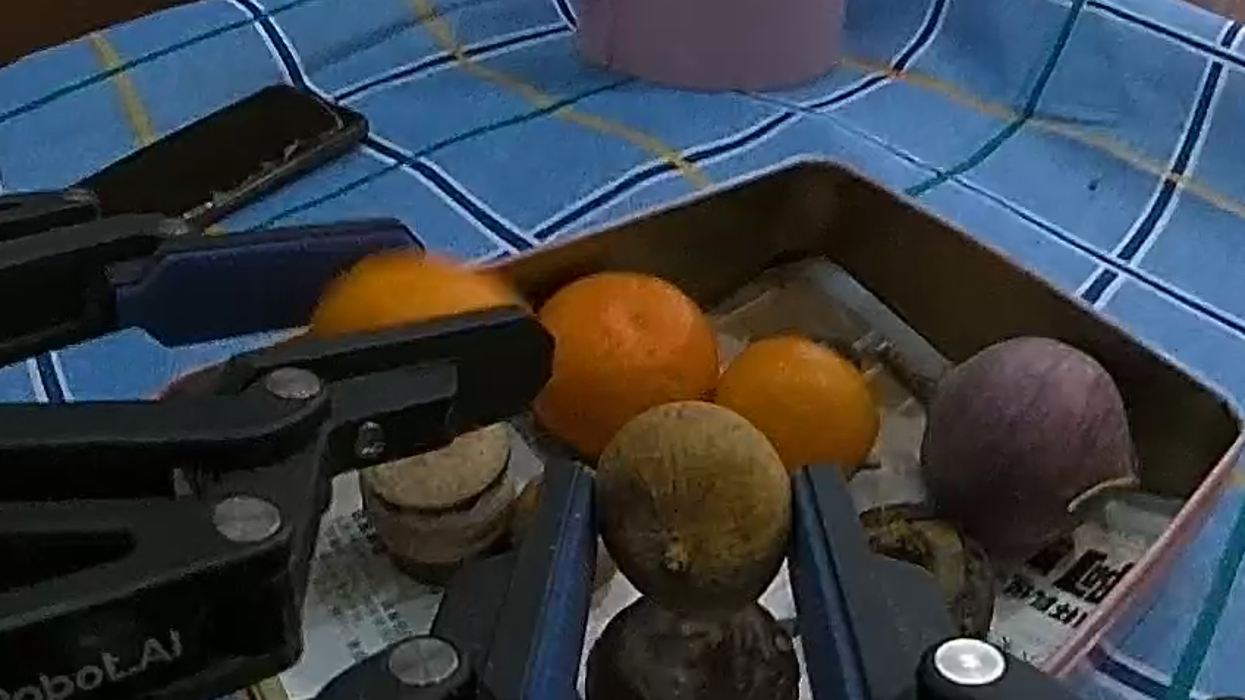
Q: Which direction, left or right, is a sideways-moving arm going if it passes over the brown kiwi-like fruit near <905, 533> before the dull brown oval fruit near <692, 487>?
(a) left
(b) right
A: (a)
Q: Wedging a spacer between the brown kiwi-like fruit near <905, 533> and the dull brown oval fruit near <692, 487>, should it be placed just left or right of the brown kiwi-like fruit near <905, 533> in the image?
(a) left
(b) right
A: (a)
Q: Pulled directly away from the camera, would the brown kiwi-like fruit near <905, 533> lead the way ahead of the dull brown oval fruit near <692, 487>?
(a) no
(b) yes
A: (b)
